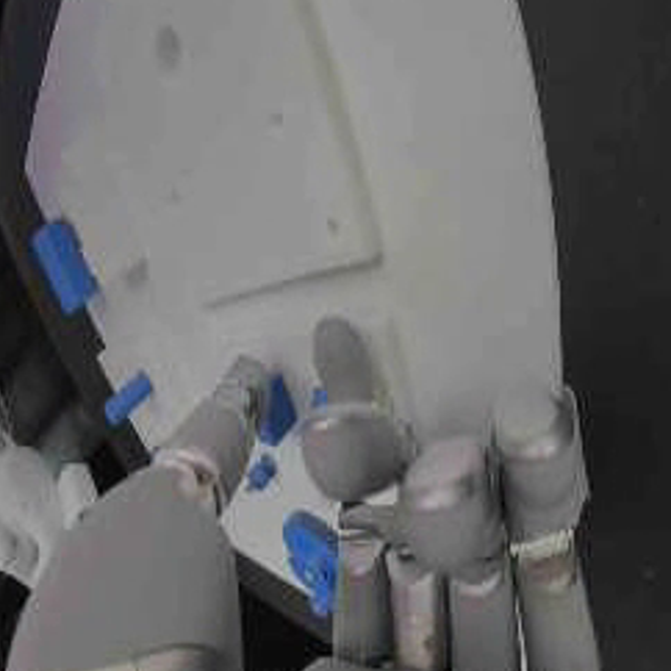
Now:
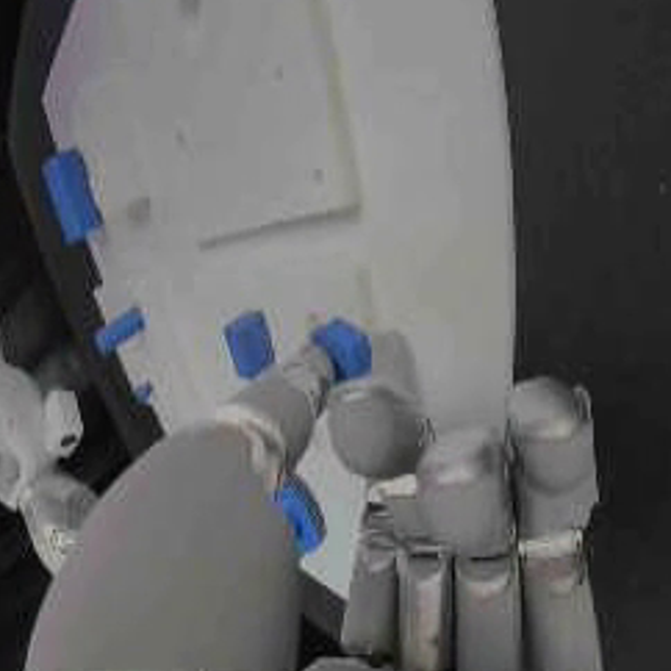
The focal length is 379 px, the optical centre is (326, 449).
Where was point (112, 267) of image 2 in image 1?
[114, 334]
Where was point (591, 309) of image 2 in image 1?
[644, 340]
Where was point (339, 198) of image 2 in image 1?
[358, 249]
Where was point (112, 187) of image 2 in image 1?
[106, 252]
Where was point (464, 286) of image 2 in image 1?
[505, 330]
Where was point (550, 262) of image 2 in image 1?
[598, 295]
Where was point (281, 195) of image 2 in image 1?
[293, 250]
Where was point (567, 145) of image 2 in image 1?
[611, 168]
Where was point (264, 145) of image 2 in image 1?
[269, 198]
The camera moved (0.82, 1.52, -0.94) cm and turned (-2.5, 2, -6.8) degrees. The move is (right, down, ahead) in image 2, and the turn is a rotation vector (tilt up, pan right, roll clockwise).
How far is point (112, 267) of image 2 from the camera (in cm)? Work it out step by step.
Match in image 1: (114, 334)
Lens distortion: too large to triangulate
Estimated depth: about 29.4 cm
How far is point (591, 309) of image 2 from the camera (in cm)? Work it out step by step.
Match in image 1: (644, 340)
Lens distortion: too large to triangulate
Estimated depth: about 8.9 cm
